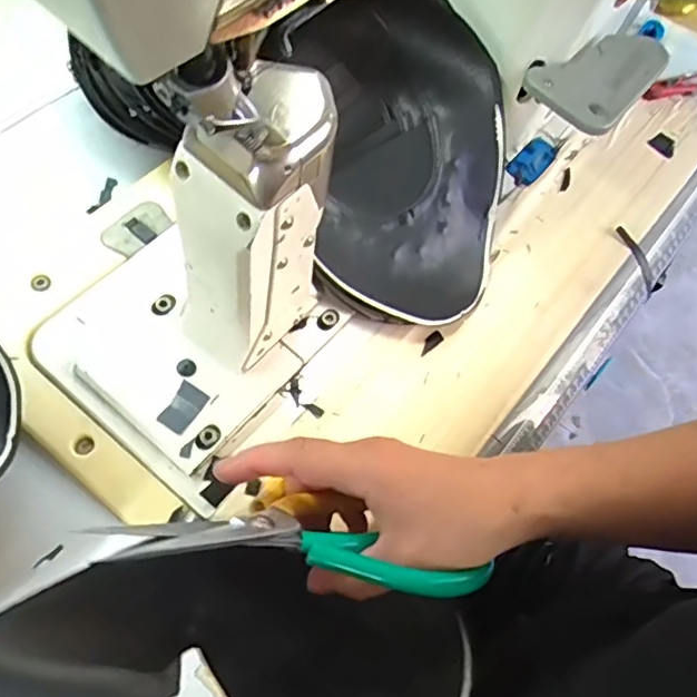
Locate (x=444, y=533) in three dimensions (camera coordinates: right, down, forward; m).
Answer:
(0.043, 0.083, 0.274)

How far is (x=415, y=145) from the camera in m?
0.438

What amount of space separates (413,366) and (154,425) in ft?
0.567

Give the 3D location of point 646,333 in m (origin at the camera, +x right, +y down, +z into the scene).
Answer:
(0.645, -0.032, 1.323)

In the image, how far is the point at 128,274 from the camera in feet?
1.407

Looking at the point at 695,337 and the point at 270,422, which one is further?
the point at 695,337

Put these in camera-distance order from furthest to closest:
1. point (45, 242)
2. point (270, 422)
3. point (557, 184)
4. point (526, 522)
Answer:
point (557, 184), point (45, 242), point (270, 422), point (526, 522)

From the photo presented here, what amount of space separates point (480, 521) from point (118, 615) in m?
0.154

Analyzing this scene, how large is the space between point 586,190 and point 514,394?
20.2 centimetres

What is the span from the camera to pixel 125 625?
22.8cm

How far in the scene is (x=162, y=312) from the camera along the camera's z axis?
41.1 centimetres

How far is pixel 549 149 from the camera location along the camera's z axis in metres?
0.528

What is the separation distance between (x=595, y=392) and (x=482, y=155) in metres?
0.939

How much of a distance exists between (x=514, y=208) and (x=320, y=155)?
261mm

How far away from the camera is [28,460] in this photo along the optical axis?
38.4cm

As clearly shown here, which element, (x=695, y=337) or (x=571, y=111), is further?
(x=695, y=337)

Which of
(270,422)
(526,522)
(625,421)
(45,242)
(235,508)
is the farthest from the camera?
(625,421)

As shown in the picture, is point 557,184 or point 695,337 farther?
point 695,337

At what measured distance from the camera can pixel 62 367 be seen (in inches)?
15.43

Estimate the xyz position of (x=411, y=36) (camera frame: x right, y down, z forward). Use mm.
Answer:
(43, -212, 429)

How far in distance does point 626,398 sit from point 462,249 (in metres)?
0.960

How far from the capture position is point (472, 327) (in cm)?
44.8

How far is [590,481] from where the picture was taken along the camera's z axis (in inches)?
11.52
